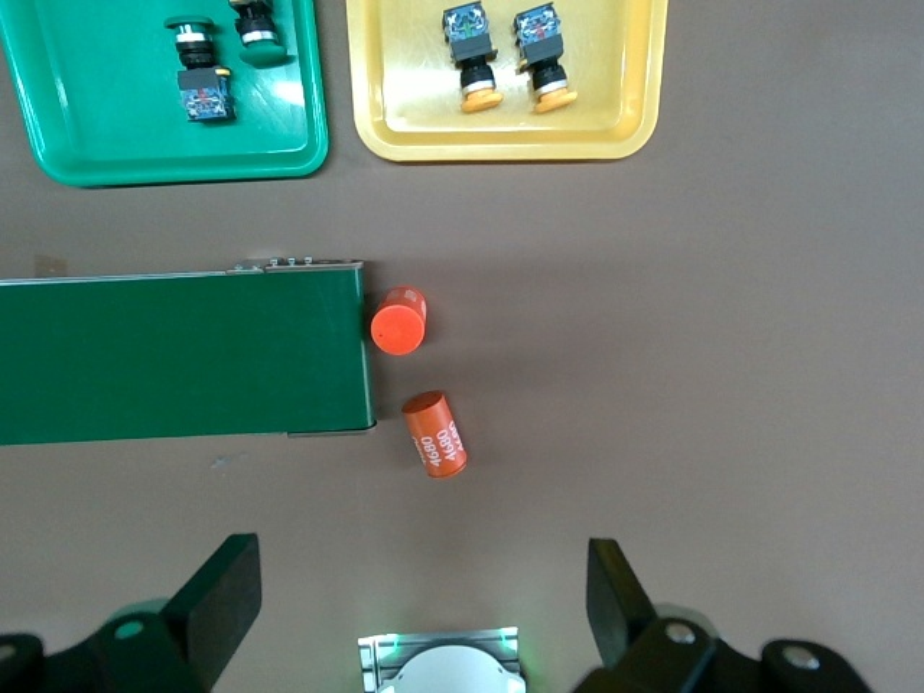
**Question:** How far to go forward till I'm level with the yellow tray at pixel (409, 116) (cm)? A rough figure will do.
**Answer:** 37 cm

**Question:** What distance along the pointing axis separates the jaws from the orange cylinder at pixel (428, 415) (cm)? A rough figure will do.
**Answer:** 39 cm

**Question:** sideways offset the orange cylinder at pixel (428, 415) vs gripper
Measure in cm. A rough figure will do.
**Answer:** 2 cm to the left

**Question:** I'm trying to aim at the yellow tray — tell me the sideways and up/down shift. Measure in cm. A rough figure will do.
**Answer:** 4 cm to the left, 23 cm up

